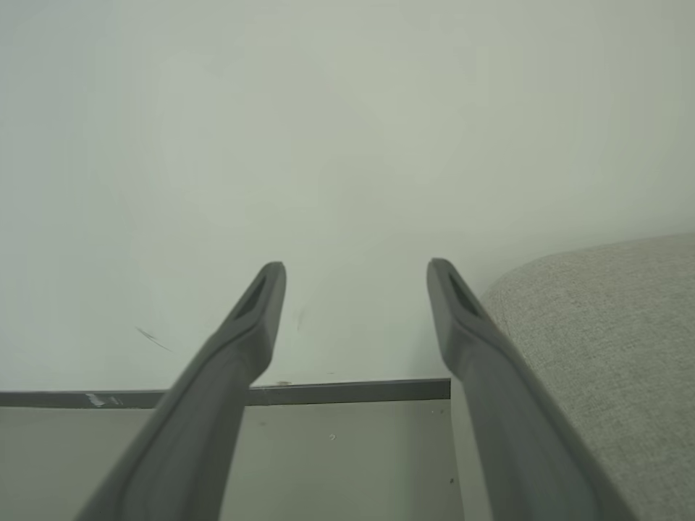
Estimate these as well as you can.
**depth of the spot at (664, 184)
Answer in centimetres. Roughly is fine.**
about 36 centimetres

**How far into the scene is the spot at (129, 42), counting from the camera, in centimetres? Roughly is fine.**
about 33 centimetres

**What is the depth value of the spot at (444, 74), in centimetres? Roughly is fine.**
about 32 centimetres

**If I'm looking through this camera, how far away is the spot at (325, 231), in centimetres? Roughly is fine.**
about 43 centimetres

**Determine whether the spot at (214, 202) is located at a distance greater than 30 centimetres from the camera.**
yes

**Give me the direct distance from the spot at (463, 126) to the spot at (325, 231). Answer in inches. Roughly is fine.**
about 7 inches

